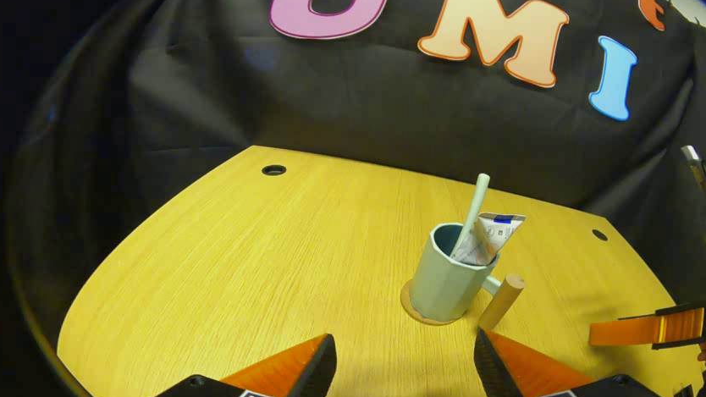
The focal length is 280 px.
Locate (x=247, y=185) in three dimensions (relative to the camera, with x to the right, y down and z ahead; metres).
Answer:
(-0.213, -0.033, 0.518)

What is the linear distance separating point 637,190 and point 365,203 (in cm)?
92.9

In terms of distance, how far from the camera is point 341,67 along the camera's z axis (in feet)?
1.74

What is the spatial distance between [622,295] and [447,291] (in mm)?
431

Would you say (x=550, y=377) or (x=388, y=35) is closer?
(x=550, y=377)

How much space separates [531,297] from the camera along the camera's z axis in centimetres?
31.1

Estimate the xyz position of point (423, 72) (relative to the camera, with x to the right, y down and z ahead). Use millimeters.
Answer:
(136, -316, 518)

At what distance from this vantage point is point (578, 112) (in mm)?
495

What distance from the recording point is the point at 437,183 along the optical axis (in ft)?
2.07

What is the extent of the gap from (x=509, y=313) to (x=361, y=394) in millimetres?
229

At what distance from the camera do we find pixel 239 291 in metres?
0.29

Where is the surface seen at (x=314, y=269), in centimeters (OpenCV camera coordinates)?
(-5.3, 10.3, 34.0)

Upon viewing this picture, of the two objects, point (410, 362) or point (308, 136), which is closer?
point (410, 362)

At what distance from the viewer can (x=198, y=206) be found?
0.43 m

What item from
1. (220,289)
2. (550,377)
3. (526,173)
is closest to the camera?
(550,377)

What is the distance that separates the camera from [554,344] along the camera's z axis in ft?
0.75

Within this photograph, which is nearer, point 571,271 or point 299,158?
point 571,271

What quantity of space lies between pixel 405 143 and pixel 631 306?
64.6 centimetres

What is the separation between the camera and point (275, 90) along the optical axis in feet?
1.87

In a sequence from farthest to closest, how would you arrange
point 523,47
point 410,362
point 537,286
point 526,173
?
point 526,173
point 523,47
point 537,286
point 410,362

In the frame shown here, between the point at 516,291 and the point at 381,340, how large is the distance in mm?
153

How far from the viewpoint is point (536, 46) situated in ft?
1.42

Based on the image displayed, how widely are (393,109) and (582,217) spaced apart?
0.65m
